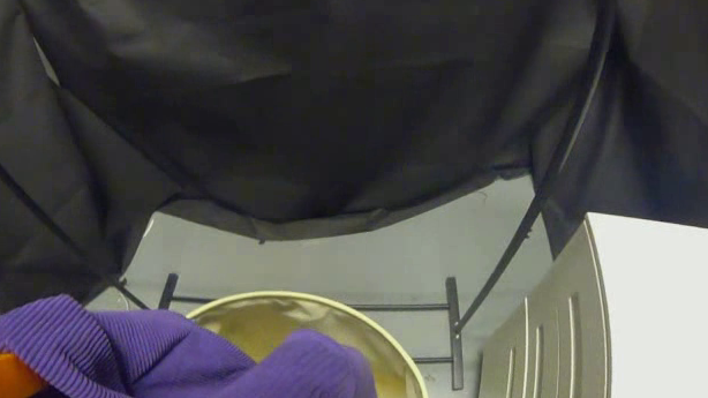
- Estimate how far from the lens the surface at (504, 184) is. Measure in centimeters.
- 131.5 cm.
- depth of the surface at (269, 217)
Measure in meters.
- 1.211 m.
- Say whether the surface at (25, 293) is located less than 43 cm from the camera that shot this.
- No.
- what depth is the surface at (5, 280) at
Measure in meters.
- 0.741 m.
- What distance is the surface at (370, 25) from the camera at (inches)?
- 31.3 in.
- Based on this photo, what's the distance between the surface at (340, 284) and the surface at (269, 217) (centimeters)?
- 34.7 cm.
